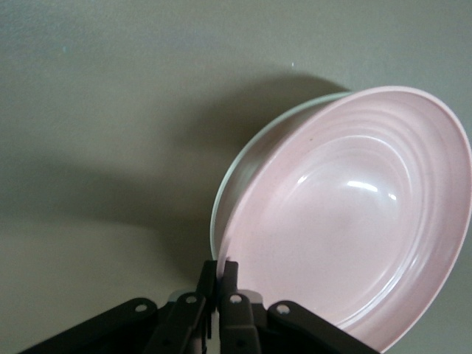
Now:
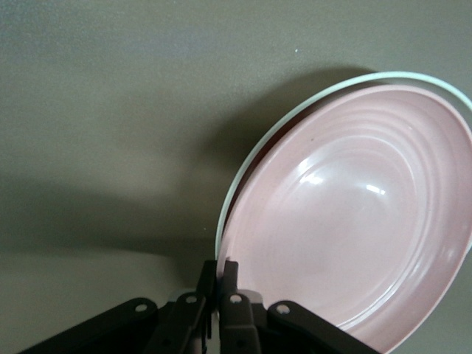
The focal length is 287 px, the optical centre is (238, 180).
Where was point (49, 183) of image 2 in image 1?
[99, 173]
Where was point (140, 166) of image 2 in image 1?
[168, 159]
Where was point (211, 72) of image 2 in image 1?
[223, 85]
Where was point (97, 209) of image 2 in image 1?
[135, 193]
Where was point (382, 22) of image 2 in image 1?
[364, 39]
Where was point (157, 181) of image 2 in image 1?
[181, 171]
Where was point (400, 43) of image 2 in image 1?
[381, 55]
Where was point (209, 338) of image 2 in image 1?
on the gripper
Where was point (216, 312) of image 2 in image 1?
on the gripper
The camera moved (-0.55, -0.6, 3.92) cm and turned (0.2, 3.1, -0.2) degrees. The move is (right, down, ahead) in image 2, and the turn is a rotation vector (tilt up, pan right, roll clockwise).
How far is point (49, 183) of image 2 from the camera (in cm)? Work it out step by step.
In image 1: (99, 173)
Lens distortion: small
Corrected for the turn = (99, 173) rotated by (-0.2, -3.1, 0.2) degrees = (79, 173)
Shift in x = 79 - 49 = 30 px
Pixels from centre = 79 - 238 = -159 px
Depth = (focal length * move right - pixels from centre * move ahead) / shift = (287 * (-0.55) - (-159) * 3.92) / 30 = (-157.85 - (-623.28)) / 30 = 465.43 / 30 = 15.5 cm
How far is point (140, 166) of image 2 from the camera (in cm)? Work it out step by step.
In image 1: (168, 159)
Lens distortion: small
Corrected for the turn = (168, 159) rotated by (-0.2, -3.1, 0.2) degrees = (151, 159)
Shift in x = 151 - 140 = 11 px
Pixels from centre = 151 - 238 = -87 px
Depth = (focal length * move right - pixels from centre * move ahead) / shift = (287 * (-0.55) - (-87) * 3.92) / 11 = (-157.85 - (-341.04)) / 11 = 183.19 / 11 = 16.7 cm
